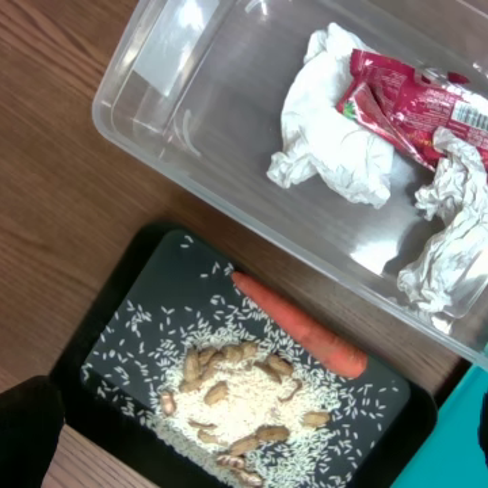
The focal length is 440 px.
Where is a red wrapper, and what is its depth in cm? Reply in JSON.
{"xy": [401, 102], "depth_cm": 30.8}
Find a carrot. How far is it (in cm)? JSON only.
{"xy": [339, 354], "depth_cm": 34.4}
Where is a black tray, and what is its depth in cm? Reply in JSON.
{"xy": [185, 270], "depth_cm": 37.2}
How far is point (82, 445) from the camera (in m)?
0.389
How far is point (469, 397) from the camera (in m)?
0.366
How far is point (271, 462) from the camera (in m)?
0.380
